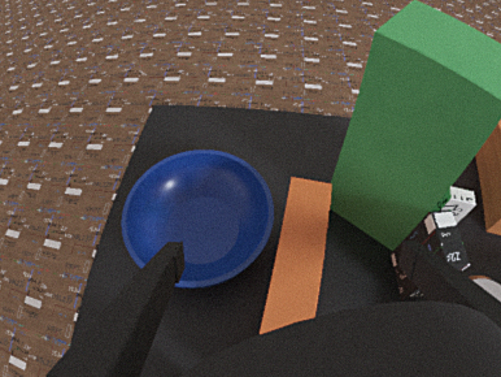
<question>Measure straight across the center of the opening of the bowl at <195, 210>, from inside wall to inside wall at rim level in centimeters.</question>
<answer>10.6</answer>
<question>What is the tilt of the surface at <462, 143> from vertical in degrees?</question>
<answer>0</answer>
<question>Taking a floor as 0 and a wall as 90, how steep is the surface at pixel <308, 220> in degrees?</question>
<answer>0</answer>
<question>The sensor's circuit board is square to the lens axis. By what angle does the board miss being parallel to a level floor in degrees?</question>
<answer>33</answer>
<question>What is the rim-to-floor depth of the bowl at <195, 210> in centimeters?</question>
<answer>3.0</answer>
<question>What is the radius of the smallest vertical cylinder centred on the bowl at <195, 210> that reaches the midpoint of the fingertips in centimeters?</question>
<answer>8.4</answer>
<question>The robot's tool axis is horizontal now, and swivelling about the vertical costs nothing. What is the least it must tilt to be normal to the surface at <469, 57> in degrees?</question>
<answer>90</answer>
